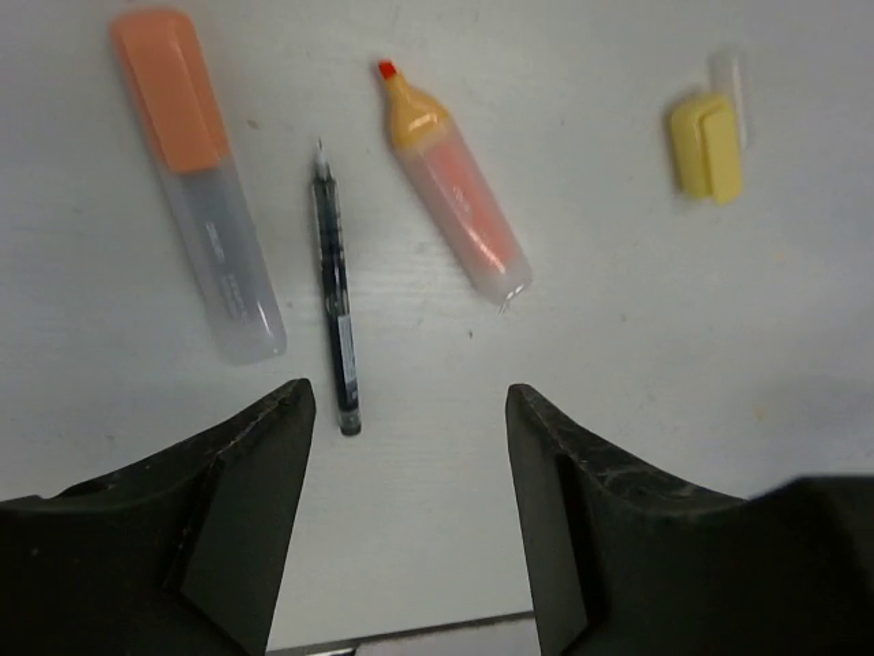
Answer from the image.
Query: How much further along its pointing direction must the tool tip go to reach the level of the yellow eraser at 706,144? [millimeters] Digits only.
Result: 121
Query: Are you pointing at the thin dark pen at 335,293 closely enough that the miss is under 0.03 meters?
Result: No.
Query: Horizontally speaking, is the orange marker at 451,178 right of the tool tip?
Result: Yes.
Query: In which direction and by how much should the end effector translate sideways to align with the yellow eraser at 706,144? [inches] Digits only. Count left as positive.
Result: -4.8
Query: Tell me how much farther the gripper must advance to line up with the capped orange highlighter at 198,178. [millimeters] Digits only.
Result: 66
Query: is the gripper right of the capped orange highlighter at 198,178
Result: Yes.
